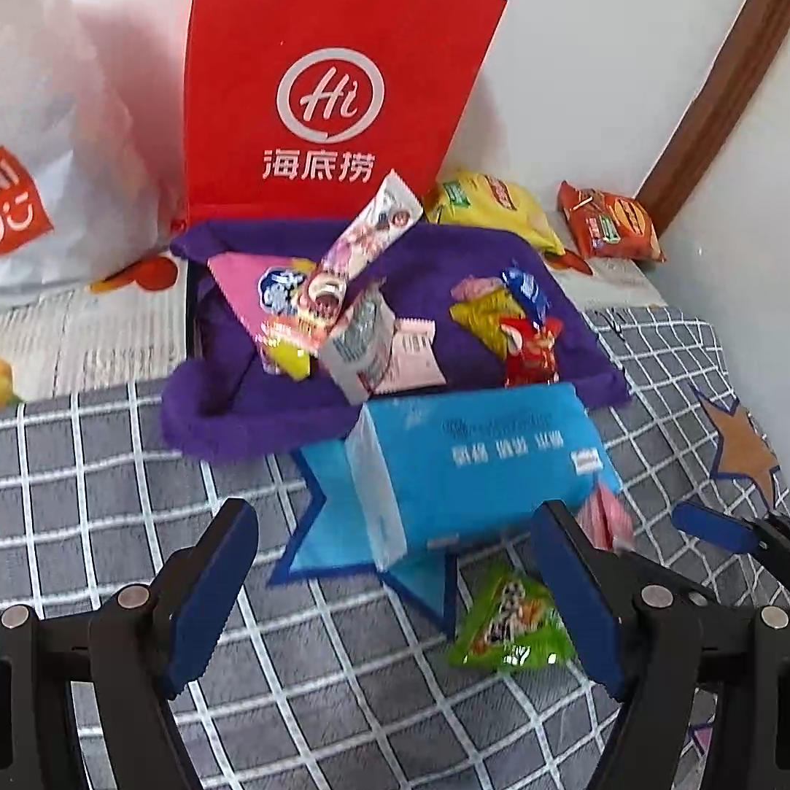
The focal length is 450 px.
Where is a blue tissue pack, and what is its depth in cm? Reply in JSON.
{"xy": [453, 469], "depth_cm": 23.4}
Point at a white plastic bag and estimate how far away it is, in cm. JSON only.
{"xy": [56, 209], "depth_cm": 23.5}
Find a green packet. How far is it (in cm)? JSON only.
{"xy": [513, 627], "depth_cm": 21.6}
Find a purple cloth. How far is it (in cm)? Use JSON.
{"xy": [206, 406], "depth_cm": 24.3}
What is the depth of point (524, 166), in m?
0.533
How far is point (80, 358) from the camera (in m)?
0.276
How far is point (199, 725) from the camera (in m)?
0.166
